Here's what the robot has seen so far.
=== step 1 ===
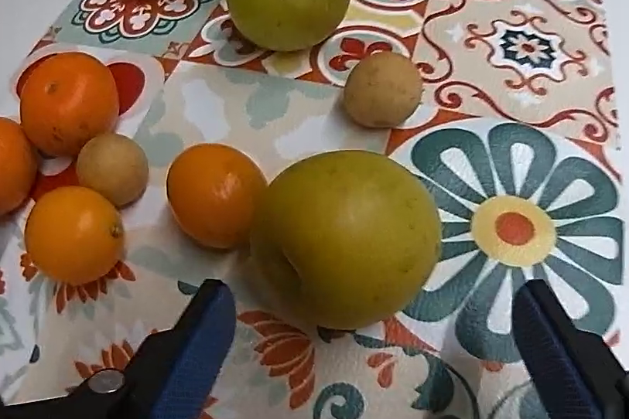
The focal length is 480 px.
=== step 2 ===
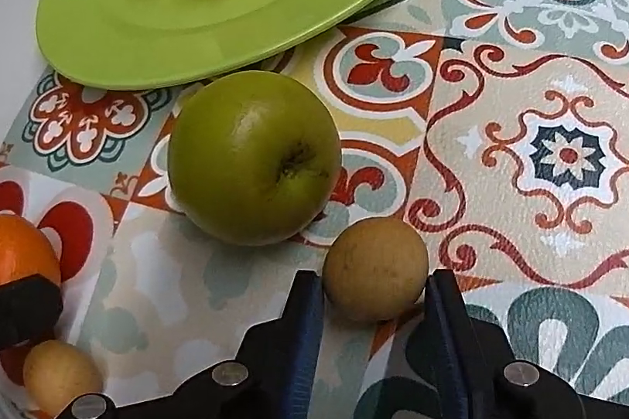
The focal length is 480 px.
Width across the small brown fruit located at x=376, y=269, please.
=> Around 27 mm across.
